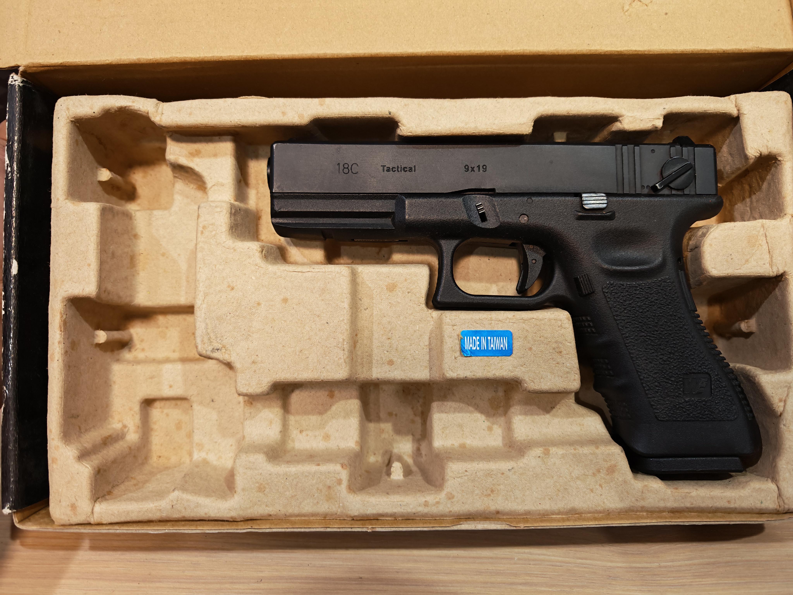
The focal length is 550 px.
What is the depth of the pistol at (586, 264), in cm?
23.4
